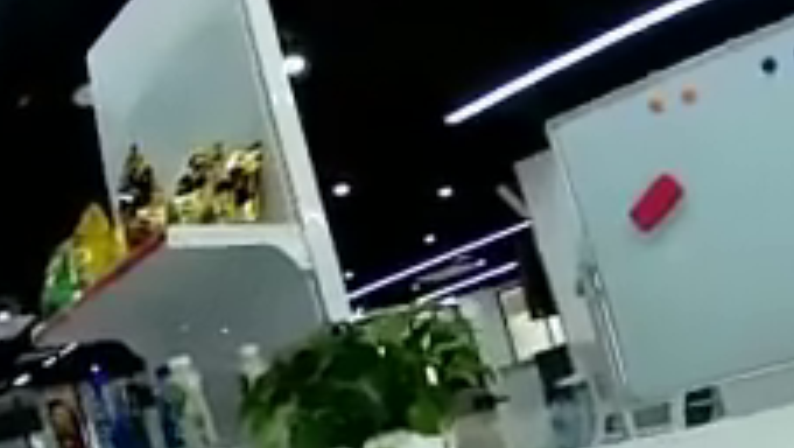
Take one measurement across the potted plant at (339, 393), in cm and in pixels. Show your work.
Physical size ≈ 27.3 cm
Edge pixels: (268, 369), (450, 430)
Apparent size = √((450 - 268)² + (430 - 369)²) = 192 px
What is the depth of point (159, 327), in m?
1.592
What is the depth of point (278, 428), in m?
1.046
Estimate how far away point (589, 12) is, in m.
3.825
